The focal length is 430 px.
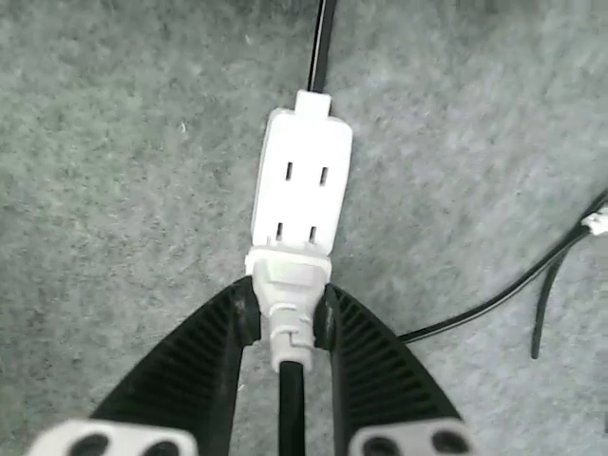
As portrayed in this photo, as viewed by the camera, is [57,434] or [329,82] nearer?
[57,434]

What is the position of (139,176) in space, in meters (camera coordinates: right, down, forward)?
(-0.063, -0.019, 0.156)

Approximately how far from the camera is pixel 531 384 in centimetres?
23.2

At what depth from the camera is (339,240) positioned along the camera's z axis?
17.9 cm

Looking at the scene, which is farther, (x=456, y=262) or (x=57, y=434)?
(x=456, y=262)

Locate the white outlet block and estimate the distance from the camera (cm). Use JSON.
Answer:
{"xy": [302, 181], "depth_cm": 14.7}

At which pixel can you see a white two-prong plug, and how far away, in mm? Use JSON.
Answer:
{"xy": [287, 279], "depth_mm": 132}

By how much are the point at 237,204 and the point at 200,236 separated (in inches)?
0.76

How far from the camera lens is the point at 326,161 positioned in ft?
0.482

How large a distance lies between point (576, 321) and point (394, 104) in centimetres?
15.1

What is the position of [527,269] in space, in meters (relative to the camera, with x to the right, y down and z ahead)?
(0.100, 0.019, 0.200)

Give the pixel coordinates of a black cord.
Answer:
(320, 48)

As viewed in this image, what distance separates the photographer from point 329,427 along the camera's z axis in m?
0.220

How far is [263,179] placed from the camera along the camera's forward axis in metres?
0.146

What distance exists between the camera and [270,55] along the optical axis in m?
0.147

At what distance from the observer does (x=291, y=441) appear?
0.093 metres

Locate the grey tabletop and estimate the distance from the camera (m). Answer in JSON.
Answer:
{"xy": [115, 142], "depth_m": 0.150}

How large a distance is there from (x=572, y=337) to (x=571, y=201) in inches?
3.11

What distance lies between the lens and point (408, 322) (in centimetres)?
20.1

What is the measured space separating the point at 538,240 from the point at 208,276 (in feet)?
0.481

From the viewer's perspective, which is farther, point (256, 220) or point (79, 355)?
point (79, 355)
